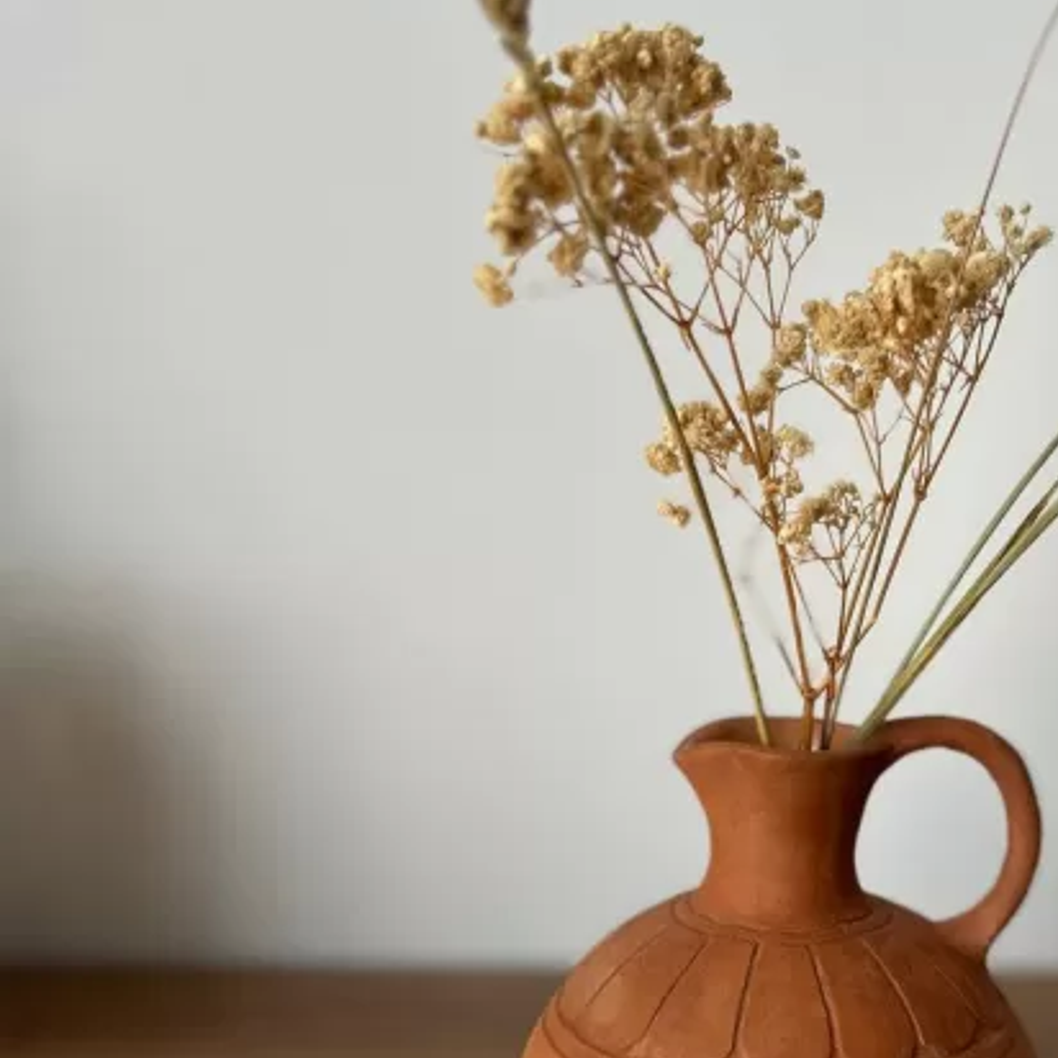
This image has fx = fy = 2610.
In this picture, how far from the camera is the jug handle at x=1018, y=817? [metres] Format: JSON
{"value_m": 0.54}
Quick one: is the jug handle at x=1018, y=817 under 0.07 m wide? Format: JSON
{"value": true}
